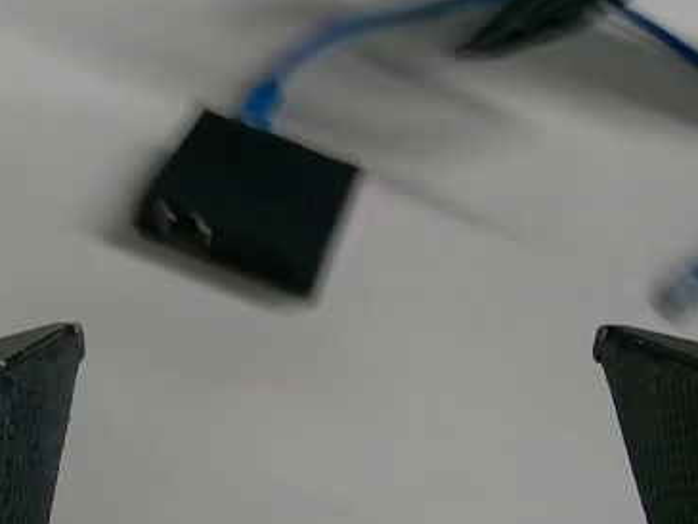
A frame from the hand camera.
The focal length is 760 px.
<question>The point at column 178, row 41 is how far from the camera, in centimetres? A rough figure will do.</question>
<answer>approximately 27 centimetres</answer>
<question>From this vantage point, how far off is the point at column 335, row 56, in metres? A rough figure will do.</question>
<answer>approximately 0.28 metres</answer>
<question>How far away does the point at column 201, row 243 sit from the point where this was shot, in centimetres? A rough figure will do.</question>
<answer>approximately 21 centimetres</answer>
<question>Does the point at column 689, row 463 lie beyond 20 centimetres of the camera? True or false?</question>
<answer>false</answer>
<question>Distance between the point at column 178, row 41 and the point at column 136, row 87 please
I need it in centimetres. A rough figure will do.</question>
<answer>approximately 3 centimetres</answer>
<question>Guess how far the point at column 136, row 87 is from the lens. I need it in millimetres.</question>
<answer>approximately 245 millimetres</answer>
